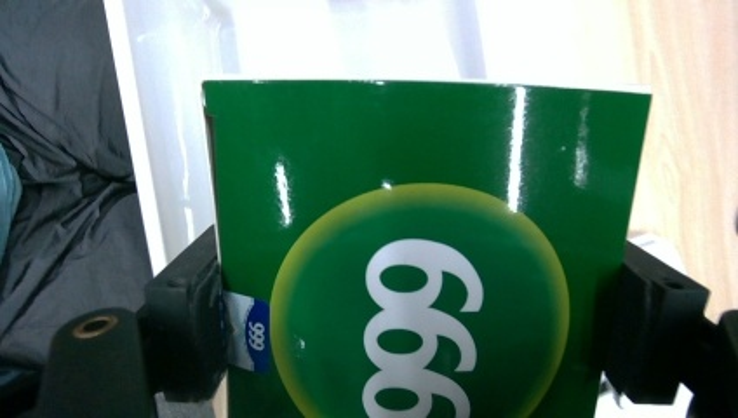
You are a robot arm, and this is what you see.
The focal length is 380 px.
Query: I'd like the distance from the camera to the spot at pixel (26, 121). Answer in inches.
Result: 12.9 inches
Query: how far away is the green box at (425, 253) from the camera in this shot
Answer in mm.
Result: 68 millimeters
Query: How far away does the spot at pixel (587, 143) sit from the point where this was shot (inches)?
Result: 2.5 inches
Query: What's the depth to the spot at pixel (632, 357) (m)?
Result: 0.069 meters
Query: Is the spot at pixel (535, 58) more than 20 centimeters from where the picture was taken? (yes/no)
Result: yes
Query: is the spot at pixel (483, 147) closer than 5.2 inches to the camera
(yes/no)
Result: yes
